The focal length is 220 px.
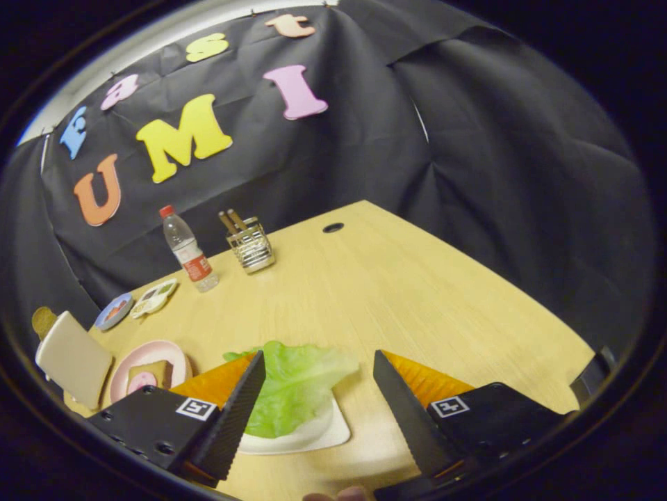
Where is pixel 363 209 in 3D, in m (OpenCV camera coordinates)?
(0.087, -0.139, 0.643)

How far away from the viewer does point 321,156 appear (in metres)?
0.767

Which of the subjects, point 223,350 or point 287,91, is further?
point 287,91

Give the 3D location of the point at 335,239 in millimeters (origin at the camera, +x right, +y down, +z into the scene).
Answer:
(4, -28, 501)

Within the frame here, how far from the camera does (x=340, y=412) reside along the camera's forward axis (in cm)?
14.3

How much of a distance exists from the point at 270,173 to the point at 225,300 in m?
0.558

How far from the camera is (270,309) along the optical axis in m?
0.331

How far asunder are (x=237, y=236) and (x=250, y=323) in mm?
223

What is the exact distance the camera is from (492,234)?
25.59 inches

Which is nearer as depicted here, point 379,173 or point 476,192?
point 476,192

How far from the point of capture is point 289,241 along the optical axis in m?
0.575

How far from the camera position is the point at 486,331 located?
181 millimetres

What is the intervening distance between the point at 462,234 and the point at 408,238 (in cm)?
56.4

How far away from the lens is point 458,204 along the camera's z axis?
762 millimetres

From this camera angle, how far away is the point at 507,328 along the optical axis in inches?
6.72

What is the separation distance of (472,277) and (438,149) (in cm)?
69.5

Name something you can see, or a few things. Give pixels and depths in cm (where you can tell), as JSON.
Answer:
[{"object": "bread slice", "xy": [44, 320]}, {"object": "leafy greens", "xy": [297, 384], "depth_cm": 17.1}, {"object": "toaster", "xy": [74, 358]}, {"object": "white tray", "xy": [326, 433]}]

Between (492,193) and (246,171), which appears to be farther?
(246,171)
